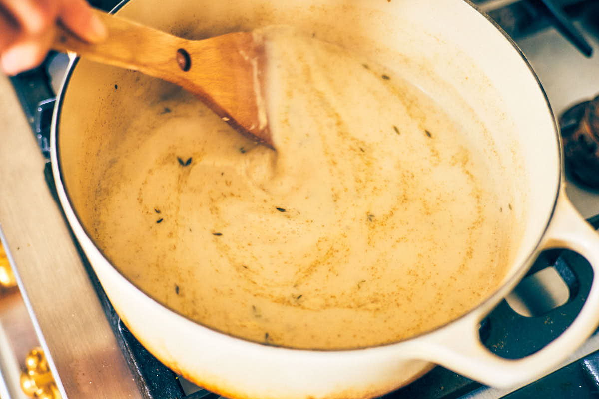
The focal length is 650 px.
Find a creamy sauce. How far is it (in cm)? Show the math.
Location: (309, 207)
Endpoints: (100, 201), (510, 216)
Size in the image = √((510 - 100)² + (216 - 201)²) = 410 px
True size ≈ 23.6 cm
Depth = focal length × true size / size in the image = 650 × 23.6 / 410 = 37.4 cm
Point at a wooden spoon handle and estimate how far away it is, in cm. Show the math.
Location: (129, 47)
Endpoints: (56, 35), (183, 58)
Size in the image = √((183 - 56)² + (58 - 35)²) = 129 px
True size ≈ 6.1 cm
Depth = focal length × true size / size in the image = 650 × 6.1 / 129 = 30.7 cm
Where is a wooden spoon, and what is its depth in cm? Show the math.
Location: (188, 68)
Endpoints: (59, 26), (262, 93)
Size in the image = √((262 - 59)² + (93 - 26)²) = 214 px
True size ≈ 11.6 cm
Depth = focal length × true size / size in the image = 650 × 11.6 / 214 = 35.2 cm
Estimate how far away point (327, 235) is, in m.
0.366
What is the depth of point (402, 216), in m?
0.376
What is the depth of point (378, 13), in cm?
40.4
